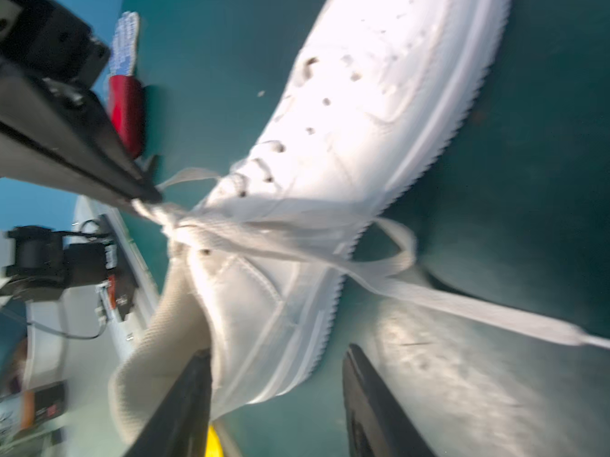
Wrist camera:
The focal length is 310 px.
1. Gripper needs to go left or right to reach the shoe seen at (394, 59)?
right
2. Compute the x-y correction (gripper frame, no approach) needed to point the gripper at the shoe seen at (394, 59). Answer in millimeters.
49 right; 75 up
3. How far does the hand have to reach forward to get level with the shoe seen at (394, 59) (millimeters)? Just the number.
65
